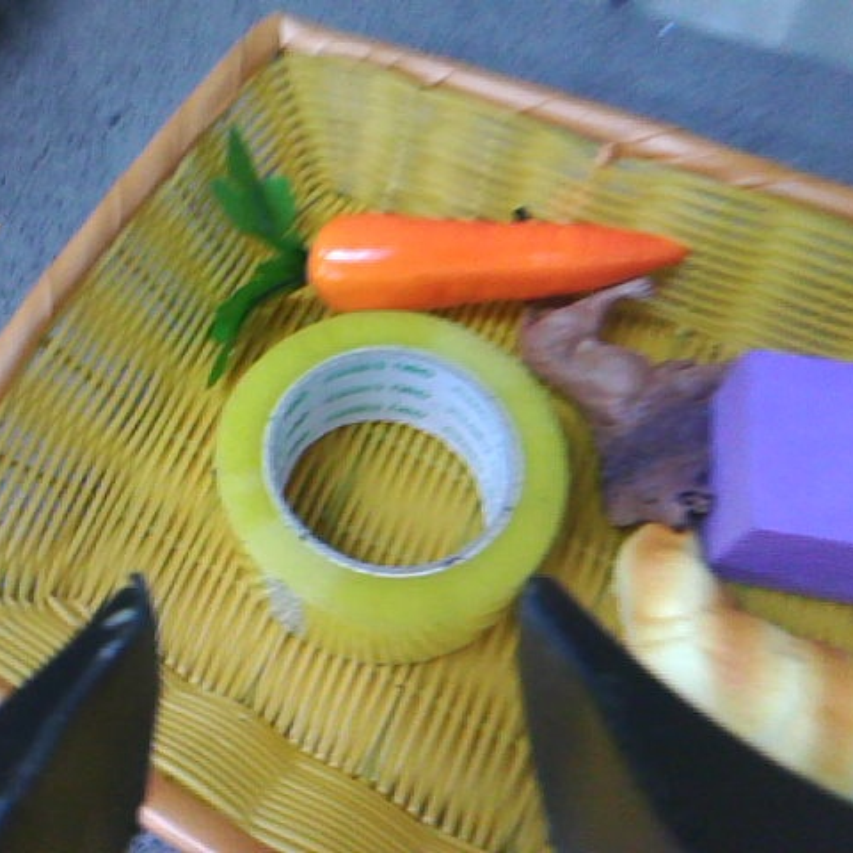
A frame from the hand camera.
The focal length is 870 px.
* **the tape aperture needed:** 10.7 cm.
